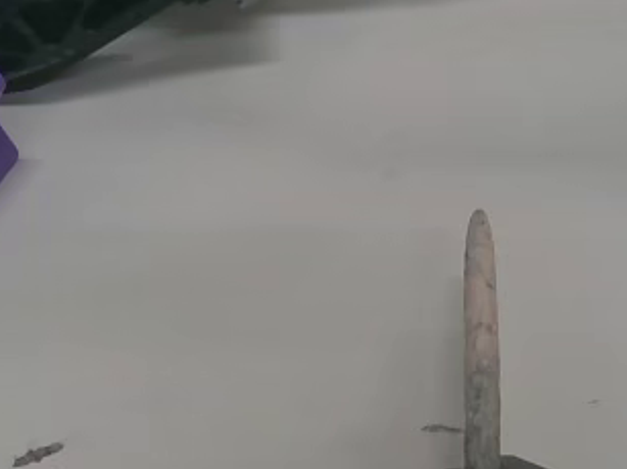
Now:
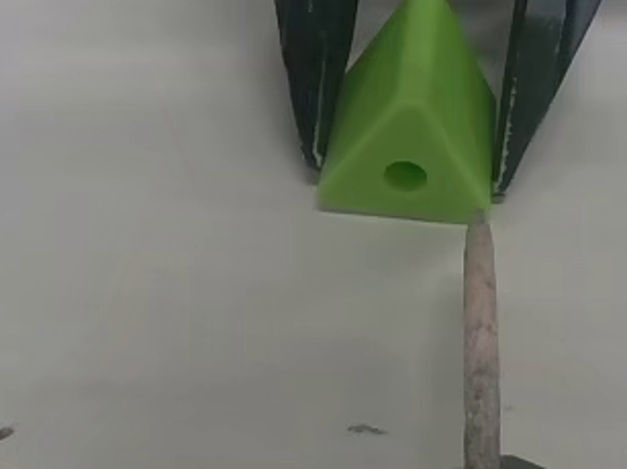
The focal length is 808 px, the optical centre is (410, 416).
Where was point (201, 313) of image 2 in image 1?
[259, 325]
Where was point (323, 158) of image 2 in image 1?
moved
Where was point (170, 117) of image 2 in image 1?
[223, 155]
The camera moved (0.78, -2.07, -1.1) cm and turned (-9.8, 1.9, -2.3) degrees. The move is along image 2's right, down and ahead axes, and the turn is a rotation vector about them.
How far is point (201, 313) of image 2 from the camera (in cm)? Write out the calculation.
In image 1: (259, 325)
Lens distortion: small
Without the rotation = (259, 325) rotated by (9.8, -1.9, 2.3) degrees = (232, 173)
Parallax in y = 173 - 313 = -140 px
Pixels from centre = 173 - 416 = -243 px
Depth = (focal length × move down - pixels from centre × move ahead) / parallax = (808 × (-2.07) - (-243) × (-1.1)) / (-140) = (-1672.56 - 267.3) / (-140) = -1939.86 / (-140) = 13.9 cm
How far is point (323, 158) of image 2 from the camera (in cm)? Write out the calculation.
In image 1: it moved, so can't triangulate
Depth by eye ≈ 14.6 cm
